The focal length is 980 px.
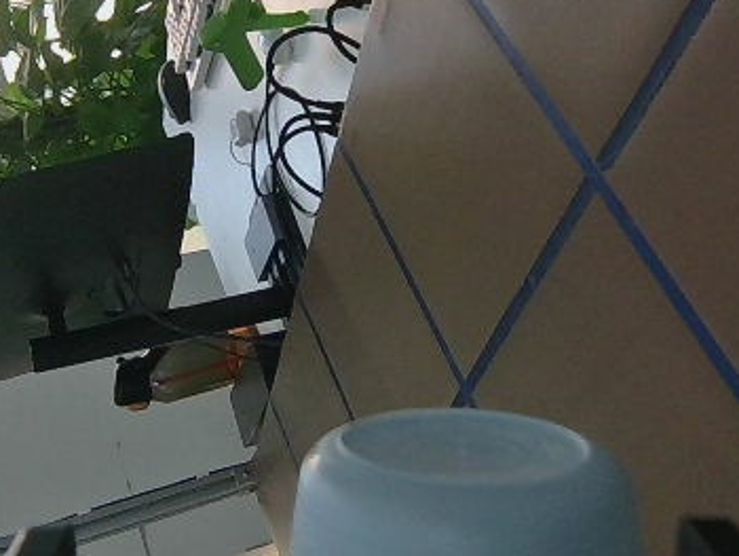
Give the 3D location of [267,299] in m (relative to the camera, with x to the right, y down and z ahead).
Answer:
(-0.125, 0.026, 1.198)

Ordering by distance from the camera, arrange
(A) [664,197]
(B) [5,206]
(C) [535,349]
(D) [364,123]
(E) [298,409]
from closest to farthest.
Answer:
(A) [664,197] < (C) [535,349] < (D) [364,123] < (B) [5,206] < (E) [298,409]

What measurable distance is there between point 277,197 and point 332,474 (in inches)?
40.65

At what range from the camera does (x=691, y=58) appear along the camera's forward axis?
423 mm

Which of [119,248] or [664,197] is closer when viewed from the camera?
[664,197]

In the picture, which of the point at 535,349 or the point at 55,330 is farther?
the point at 55,330

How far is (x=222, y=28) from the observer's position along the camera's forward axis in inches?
36.82

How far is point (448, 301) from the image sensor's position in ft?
2.276

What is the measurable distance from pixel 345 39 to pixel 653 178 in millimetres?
394

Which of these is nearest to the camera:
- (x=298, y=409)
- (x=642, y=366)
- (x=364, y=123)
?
(x=642, y=366)

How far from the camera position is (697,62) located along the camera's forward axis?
1.382 ft

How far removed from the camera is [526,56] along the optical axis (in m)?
0.533

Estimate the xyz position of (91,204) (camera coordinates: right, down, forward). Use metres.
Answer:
(-0.290, -0.077, 1.008)

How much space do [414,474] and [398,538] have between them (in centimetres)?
1.2

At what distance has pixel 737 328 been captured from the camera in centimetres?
44.2

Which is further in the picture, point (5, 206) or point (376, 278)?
point (5, 206)

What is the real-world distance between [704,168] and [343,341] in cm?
51.5

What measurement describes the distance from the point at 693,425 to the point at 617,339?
0.192ft

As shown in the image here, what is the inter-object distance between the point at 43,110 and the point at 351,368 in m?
2.276

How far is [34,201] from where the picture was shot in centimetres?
96.3

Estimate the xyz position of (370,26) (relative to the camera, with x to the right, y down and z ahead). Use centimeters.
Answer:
(0.1, -18.2, 70.0)

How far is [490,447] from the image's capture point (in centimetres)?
17.5

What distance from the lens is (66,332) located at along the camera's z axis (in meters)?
1.143
